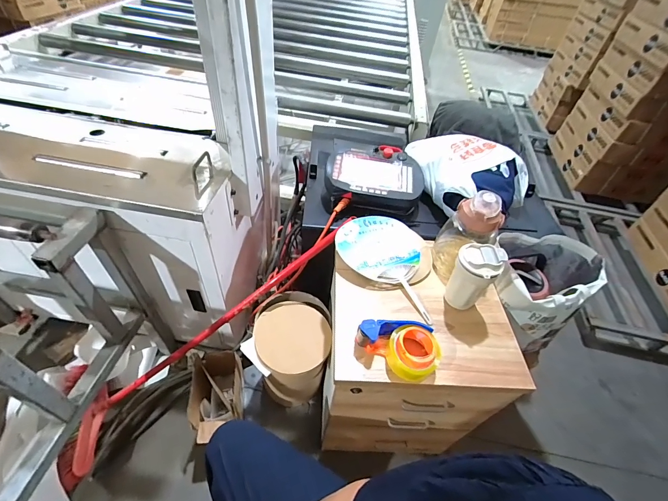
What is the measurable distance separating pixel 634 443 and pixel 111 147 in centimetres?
194.8

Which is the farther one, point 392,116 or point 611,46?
point 611,46

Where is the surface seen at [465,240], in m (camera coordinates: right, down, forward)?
(0.347, -0.027, 0.863)

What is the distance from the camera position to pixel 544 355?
1.355 meters

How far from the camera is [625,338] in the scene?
1495 mm

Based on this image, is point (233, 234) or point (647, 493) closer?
point (233, 234)

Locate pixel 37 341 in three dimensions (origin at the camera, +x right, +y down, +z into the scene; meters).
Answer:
(-1.053, 0.324, 1.158)

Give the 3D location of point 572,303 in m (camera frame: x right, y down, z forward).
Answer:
(0.546, 0.121, 0.746)

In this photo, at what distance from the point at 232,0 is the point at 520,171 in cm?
82.8

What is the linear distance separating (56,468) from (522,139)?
9.609 feet

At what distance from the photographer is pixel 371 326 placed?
63.0 cm

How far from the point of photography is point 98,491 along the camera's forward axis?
88.1cm

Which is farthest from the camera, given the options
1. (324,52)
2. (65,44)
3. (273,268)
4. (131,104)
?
(324,52)

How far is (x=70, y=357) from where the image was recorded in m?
1.096

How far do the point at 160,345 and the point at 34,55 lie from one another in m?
1.109

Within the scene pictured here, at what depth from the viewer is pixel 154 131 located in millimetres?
906

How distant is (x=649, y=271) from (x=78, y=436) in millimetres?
2452

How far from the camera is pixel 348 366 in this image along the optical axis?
0.645 m

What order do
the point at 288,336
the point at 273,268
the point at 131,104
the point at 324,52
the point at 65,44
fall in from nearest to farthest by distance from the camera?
the point at 288,336
the point at 131,104
the point at 273,268
the point at 65,44
the point at 324,52

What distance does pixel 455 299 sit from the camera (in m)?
0.740

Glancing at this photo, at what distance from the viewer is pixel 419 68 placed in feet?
4.814

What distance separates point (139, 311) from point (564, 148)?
8.162ft
